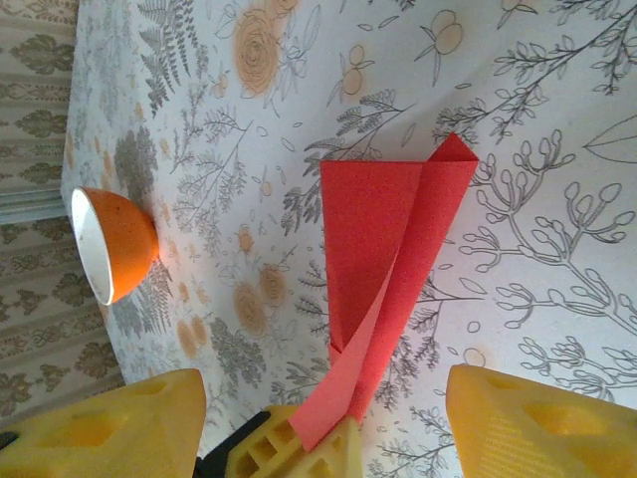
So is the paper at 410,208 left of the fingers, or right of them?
Confirmed: right.

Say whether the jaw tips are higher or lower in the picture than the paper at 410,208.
The jaw tips are lower in the picture.

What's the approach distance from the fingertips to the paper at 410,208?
About 68 mm.

